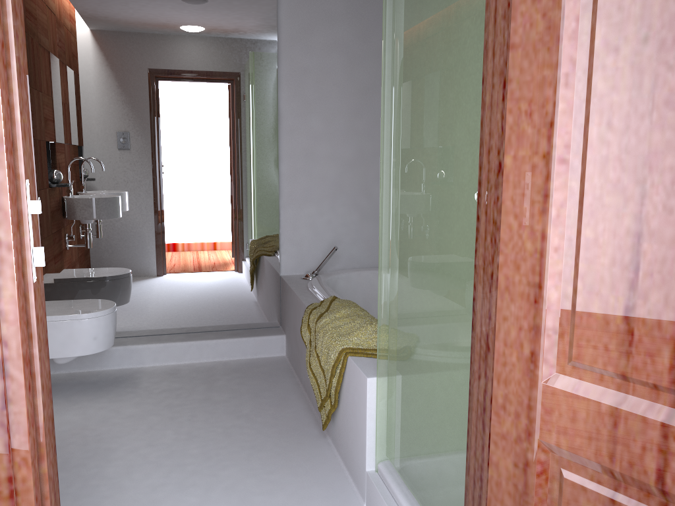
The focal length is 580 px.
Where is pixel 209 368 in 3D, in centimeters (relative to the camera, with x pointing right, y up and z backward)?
(-71, -65, -326)

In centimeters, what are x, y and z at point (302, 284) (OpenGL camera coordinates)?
(-20, -18, -334)

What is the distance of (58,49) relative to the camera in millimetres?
3081

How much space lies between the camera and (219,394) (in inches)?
114

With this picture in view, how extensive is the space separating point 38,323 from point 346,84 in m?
2.97

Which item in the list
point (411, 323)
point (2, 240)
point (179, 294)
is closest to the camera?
point (2, 240)

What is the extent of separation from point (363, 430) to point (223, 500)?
1.78 feet

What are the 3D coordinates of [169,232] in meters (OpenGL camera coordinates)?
(-0.97, 0.12, -3.37)

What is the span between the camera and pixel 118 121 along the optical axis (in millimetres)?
3209

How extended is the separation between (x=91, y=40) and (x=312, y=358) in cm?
209

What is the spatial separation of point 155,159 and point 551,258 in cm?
284

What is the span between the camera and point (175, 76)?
10.7 feet

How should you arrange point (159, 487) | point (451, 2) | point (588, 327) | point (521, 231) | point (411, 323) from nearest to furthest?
point (588, 327), point (521, 231), point (451, 2), point (411, 323), point (159, 487)

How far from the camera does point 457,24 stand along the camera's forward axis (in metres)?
1.33

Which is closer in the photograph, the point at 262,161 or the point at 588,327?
the point at 588,327

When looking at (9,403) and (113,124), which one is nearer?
(9,403)

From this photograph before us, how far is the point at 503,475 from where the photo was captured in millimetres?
936

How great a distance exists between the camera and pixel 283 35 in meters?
3.38

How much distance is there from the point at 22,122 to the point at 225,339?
2727mm

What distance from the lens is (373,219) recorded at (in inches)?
145

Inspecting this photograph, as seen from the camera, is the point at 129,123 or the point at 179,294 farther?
the point at 179,294

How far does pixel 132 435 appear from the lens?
2.46 meters

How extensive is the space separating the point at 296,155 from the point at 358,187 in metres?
0.43
